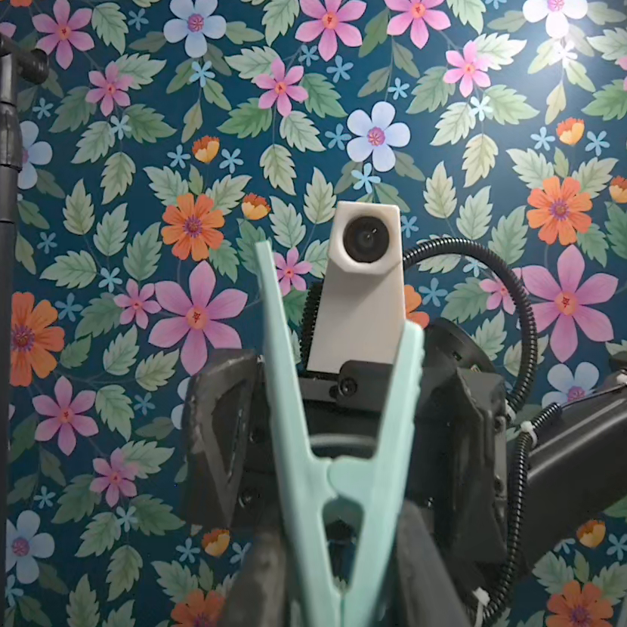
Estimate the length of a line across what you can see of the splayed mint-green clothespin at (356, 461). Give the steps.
Real size ≈ 2.3 cm
Opposite edges: (277, 467), (409, 458)
Size in pixels = √((409 - 277)² + (467 - 458)²) = 132 px
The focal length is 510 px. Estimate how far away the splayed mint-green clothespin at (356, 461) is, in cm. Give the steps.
Distance = focal length × real size / size in pixels = 510 × 2.3 / 132 = 8.9 cm
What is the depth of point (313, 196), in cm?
69.2
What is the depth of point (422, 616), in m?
0.062
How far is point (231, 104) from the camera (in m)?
0.707
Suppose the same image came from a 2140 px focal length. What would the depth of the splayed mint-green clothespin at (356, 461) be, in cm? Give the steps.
Distance = focal length × real size / size in pixels = 2140 × 2.3 / 132 = 37.3 cm
